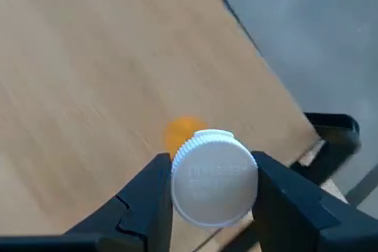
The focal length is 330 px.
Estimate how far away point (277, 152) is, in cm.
19.2
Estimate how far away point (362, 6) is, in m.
1.217
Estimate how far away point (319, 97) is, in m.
1.181
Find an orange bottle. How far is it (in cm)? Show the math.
Location: (213, 176)
Edges: (171, 172), (257, 172)
Span in pixels = 257 - 171 = 86 px
Real span ≈ 2.4 cm
Depth = focal length · real span / span in pixels = 330 · 2.4 / 86 = 9.2 cm
